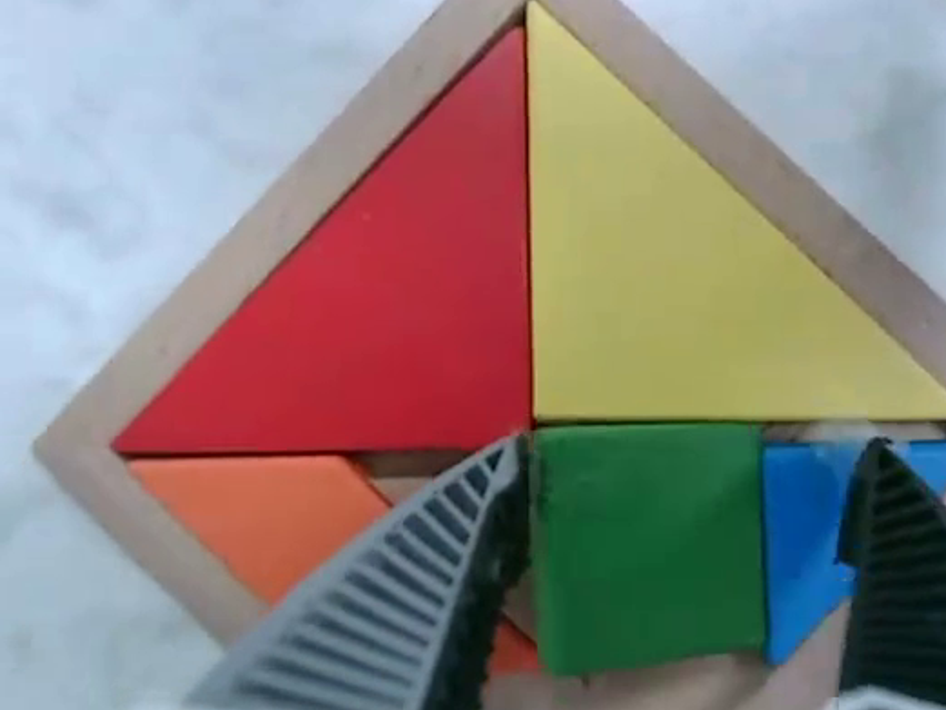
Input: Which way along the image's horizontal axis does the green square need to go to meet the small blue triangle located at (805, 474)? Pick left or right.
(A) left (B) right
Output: B
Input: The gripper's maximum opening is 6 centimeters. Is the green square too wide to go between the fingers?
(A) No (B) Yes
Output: A
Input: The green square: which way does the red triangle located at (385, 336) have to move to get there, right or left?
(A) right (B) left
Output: A
